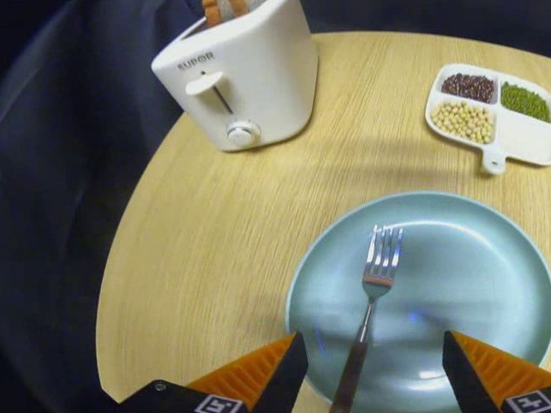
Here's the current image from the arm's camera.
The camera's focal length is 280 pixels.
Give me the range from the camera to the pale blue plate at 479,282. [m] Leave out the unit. 0.165
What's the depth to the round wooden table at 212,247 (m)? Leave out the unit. 0.284
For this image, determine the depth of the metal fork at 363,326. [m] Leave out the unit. 0.183
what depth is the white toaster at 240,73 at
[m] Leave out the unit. 0.212
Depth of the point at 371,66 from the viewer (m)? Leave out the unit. 0.347
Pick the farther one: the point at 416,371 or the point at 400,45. point at 400,45
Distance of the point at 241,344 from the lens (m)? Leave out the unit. 0.228
